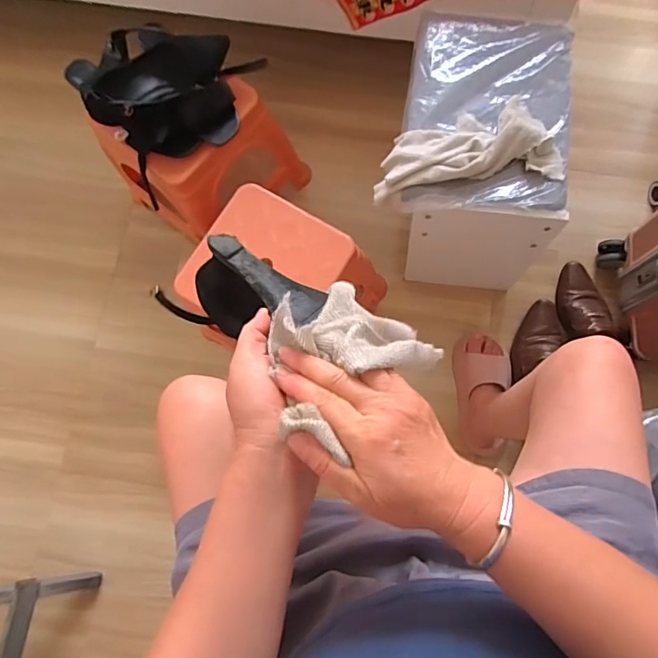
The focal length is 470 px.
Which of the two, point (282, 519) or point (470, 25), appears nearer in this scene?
point (282, 519)

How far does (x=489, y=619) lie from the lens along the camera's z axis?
0.294 m

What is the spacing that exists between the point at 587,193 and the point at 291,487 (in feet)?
3.721

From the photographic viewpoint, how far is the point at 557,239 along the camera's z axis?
1.000 metres

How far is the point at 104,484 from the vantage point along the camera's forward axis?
1.055 metres

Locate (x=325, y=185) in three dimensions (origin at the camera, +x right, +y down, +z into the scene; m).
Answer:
(0.001, -0.357, 1.206)

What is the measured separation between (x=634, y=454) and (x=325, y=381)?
0.333m

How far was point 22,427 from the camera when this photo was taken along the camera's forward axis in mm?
1044

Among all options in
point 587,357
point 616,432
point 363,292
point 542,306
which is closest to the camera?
point 616,432

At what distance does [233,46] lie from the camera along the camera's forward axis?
109.5 centimetres

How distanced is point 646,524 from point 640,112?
1256mm

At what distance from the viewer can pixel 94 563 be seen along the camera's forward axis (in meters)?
1.022

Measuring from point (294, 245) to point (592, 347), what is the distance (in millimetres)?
463

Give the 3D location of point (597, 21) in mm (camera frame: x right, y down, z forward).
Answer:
(718, -813, 1187)

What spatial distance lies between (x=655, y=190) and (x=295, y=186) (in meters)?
0.809

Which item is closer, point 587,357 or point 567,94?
point 587,357

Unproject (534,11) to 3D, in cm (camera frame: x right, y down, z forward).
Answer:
(39.2, -59.7, 86.1)

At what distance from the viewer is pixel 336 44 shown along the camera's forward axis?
1094mm

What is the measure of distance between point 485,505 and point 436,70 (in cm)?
65.3

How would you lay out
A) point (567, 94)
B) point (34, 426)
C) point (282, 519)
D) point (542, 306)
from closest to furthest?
point (282, 519) → point (567, 94) → point (542, 306) → point (34, 426)

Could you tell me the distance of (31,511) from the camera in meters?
1.025

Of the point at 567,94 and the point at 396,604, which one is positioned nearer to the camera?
the point at 396,604

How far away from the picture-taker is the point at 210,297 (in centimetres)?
40.7
